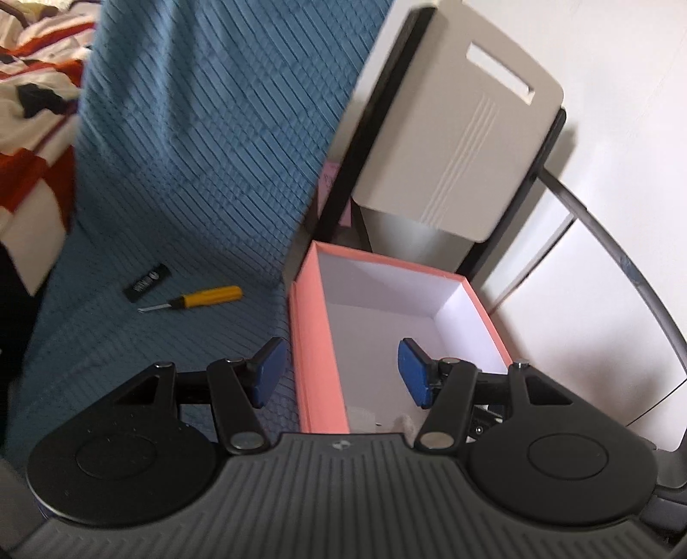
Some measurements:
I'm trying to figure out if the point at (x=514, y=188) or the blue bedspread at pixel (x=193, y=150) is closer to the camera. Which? blue bedspread at pixel (x=193, y=150)
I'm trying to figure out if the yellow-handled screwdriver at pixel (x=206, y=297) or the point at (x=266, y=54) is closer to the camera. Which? point at (x=266, y=54)
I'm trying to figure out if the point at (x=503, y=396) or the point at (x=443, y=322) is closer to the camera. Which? point at (x=503, y=396)
